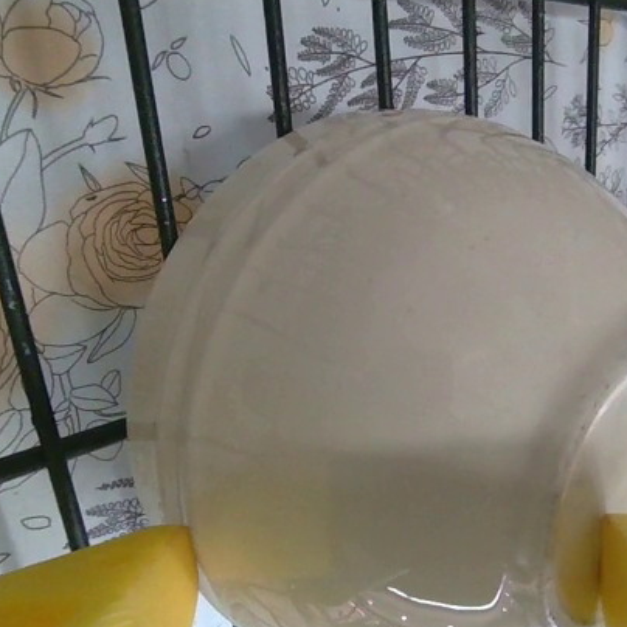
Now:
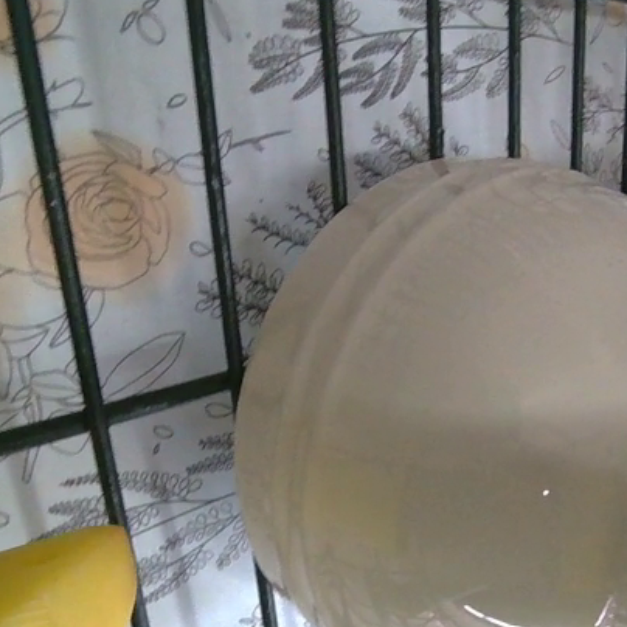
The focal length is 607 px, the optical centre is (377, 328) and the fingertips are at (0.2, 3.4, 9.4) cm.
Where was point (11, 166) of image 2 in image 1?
[53, 198]
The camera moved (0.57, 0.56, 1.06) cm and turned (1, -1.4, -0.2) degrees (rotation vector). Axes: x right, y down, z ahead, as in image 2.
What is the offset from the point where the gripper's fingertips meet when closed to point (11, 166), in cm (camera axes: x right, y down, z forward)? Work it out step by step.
Same point in image 1: (53, 198)
Lens distortion: small
With the camera's turn undone = (53, 198) rotated by (-1, 1.4, 0.2) degrees = (73, 210)
Shift in x = 73 - 11 = 62 px
Pixels from centre = 73 - 377 = -304 px
Depth = (focal length * move right - pixels from centre * move ahead) / shift = (607 * 0.57 - (-304) * 1.06) / 62 = (345.99 - (-322.24)) / 62 = 668.23 / 62 = 10.8 cm
Right of the camera = (x - centre x) * depth / focal length = (11 - 377) * 10.8 / 607 = -6.5 cm
Down from the camera = (y - centre y) * depth / focal length = (166 - 328) * 10.8 / 607 = -2.9 cm
From the fingertips = (right, down, depth) - fingertips = (-6.5, -2.9, 10.8) - (0.2, 3.4, 9.4) = (-6.7, -6.3, 1.4) cm
Between the fingers? no
